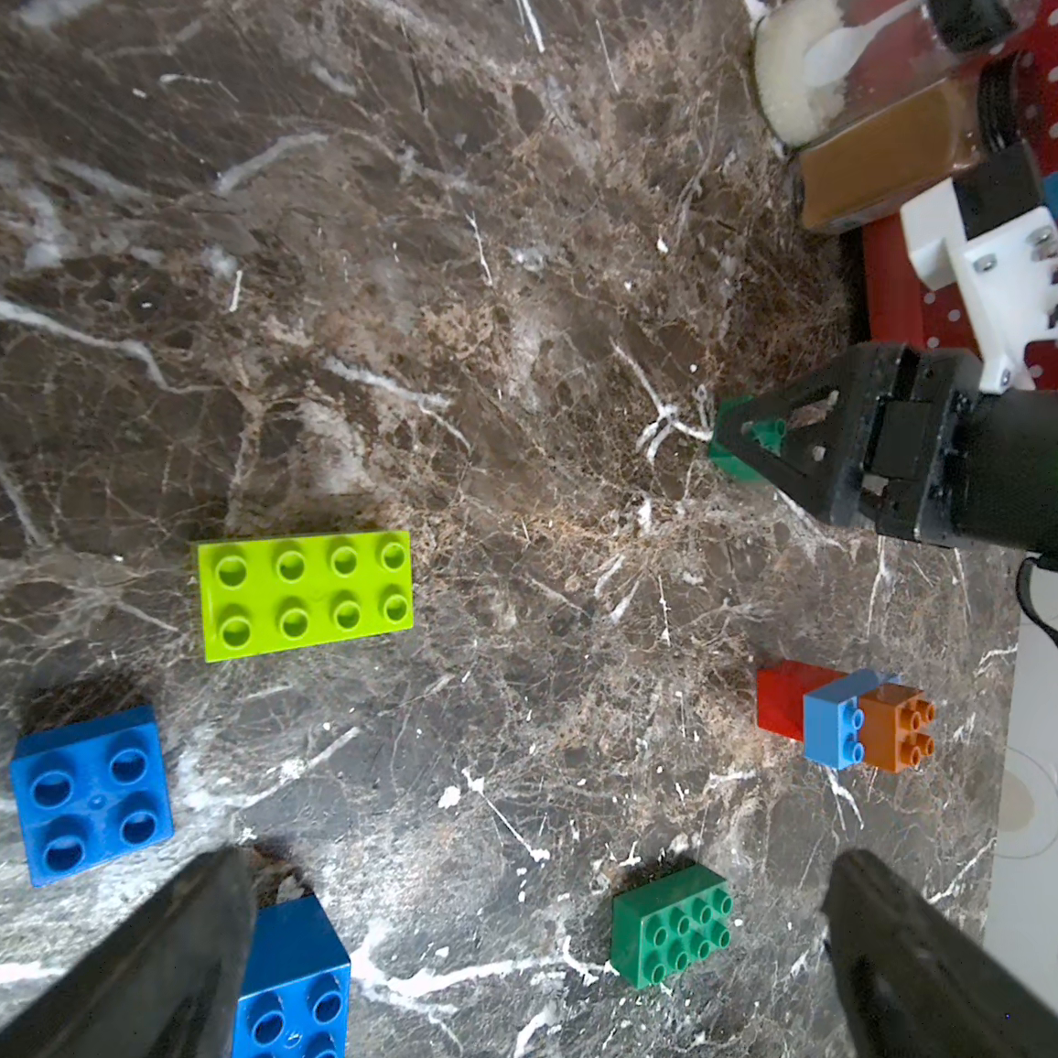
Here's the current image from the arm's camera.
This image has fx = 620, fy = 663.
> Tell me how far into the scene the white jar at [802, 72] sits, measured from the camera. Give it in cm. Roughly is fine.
32 cm
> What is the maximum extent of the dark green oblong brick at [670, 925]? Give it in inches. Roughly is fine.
3 in
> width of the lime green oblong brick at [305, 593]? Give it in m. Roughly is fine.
0.03 m
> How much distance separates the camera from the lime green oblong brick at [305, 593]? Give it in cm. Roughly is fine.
19 cm
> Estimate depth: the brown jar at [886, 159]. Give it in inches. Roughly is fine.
13 in
